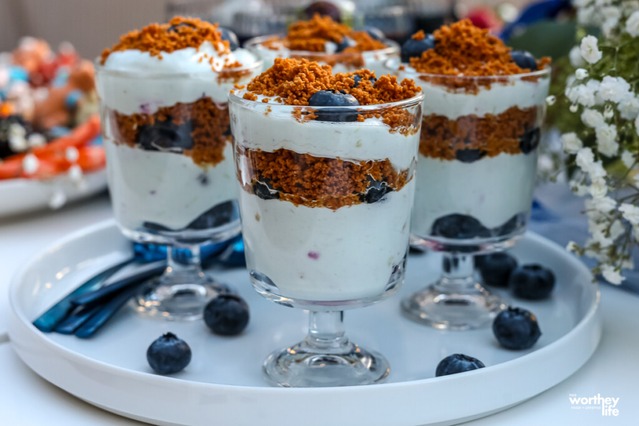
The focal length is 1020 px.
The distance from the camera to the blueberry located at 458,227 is 0.416m.
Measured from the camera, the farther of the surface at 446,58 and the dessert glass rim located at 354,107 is the surface at 446,58.
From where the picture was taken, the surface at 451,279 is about 0.453m away.
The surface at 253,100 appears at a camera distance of 0.344m.
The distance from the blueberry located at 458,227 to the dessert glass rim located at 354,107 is 0.105m.
